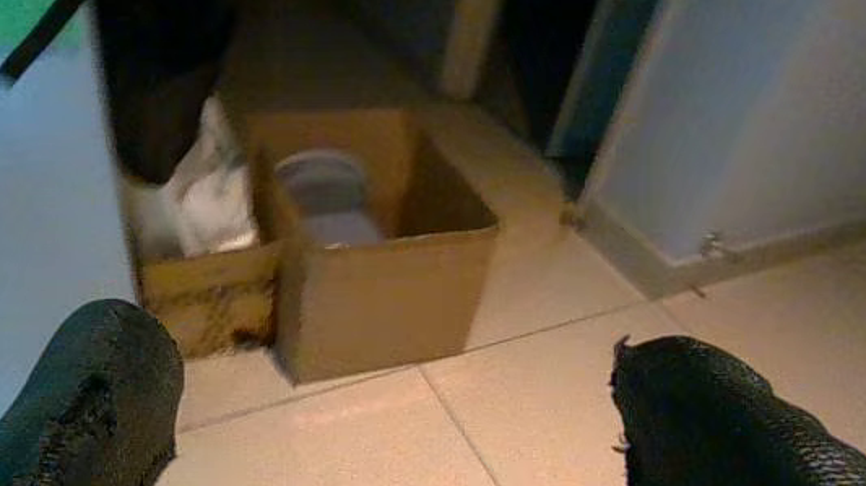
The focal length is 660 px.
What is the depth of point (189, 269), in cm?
92.7
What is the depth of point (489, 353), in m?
1.119
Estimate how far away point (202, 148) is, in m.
0.873
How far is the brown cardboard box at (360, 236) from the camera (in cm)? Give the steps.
Physical size: about 31.0 cm
Endpoints: (283, 248), (495, 217)
Size in the image = sqrt((495 - 283)^2 + (248 - 217)^2) = 214 px
Depth = focal length * physical size / size in the image = 660 * 31.0 / 214 = 95.6 cm
